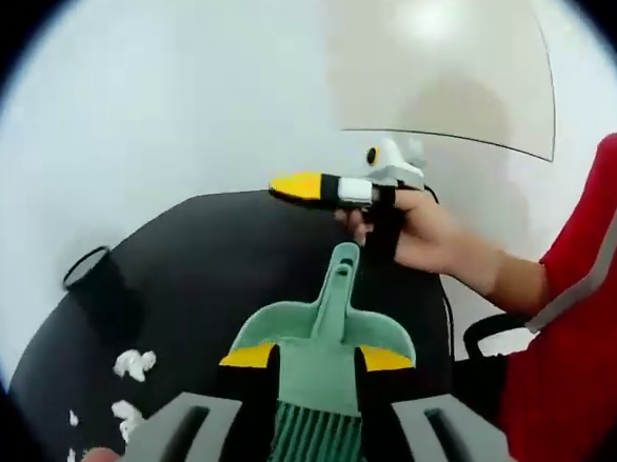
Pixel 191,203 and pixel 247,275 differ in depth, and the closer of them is pixel 247,275.
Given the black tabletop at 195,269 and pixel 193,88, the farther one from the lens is pixel 193,88.
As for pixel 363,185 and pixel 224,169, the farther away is pixel 224,169.
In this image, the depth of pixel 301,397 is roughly 12.1 centimeters.
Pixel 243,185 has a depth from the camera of 63.5 centimeters.
